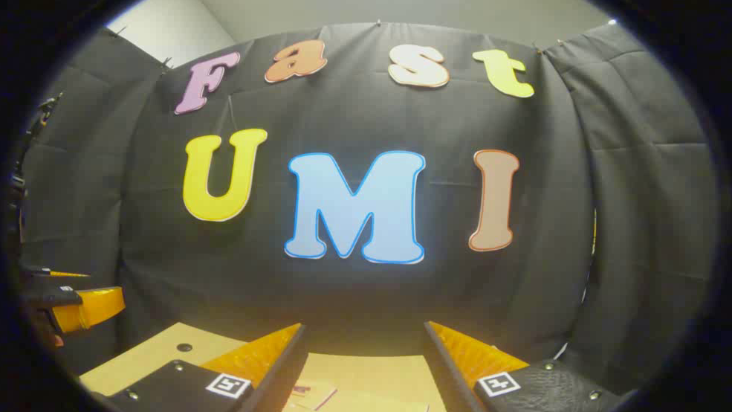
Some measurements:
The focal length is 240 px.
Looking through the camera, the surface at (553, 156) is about 58.1cm away.
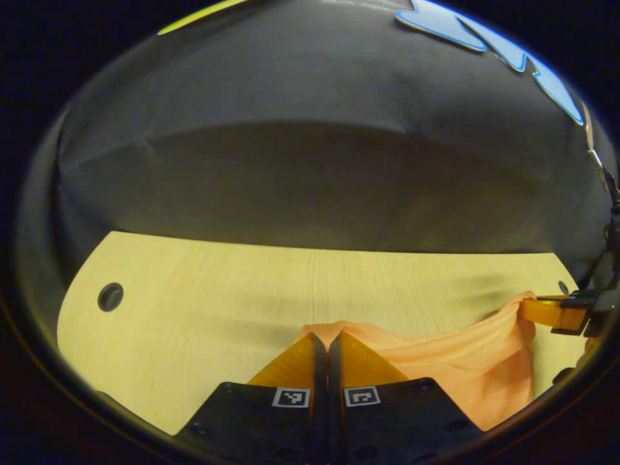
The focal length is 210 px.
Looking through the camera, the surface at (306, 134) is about 18.1cm away.
